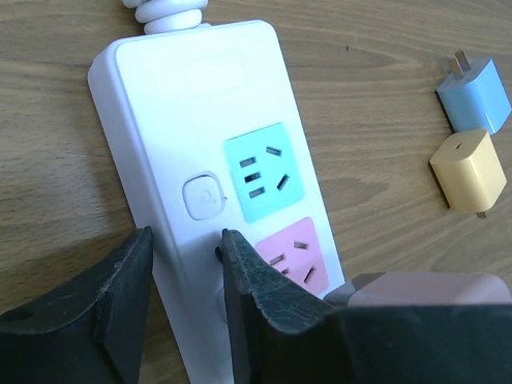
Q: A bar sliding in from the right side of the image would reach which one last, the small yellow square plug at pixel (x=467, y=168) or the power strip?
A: the power strip
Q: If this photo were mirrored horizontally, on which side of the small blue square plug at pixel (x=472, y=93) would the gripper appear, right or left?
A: right
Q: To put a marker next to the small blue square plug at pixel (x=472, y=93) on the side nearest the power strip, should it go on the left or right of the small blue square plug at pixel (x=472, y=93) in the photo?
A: left
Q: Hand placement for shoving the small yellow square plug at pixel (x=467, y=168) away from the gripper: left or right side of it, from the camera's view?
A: left
